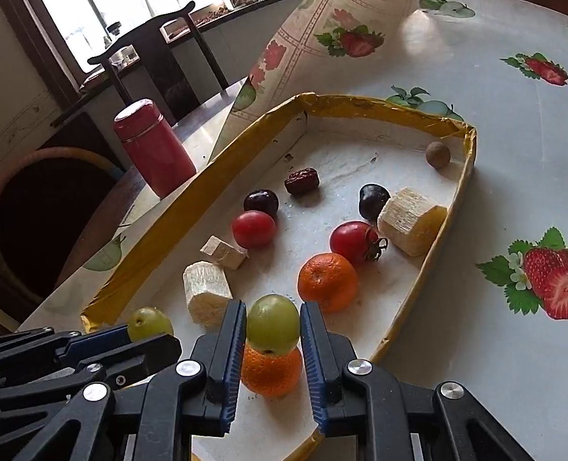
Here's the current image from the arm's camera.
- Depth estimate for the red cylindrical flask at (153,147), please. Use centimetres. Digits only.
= 36
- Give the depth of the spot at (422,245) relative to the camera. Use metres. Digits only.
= 0.18
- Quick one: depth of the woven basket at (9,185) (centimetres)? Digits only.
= 90
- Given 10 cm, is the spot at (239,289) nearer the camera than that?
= no
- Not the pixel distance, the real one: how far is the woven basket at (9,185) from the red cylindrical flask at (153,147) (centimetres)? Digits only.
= 112
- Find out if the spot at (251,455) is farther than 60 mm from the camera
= yes
